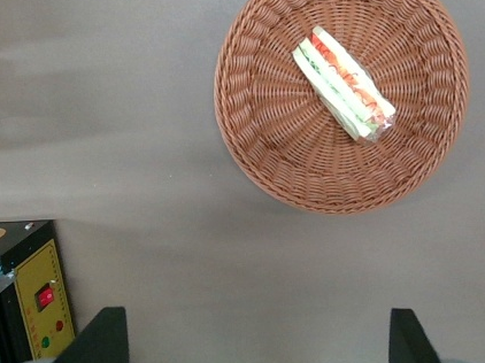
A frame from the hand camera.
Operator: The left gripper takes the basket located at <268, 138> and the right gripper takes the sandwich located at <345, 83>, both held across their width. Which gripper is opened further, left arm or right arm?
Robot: Left arm.
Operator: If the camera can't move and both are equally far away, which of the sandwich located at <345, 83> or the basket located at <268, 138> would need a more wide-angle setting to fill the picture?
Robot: The basket.
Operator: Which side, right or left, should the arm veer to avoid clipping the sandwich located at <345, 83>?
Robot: Left.
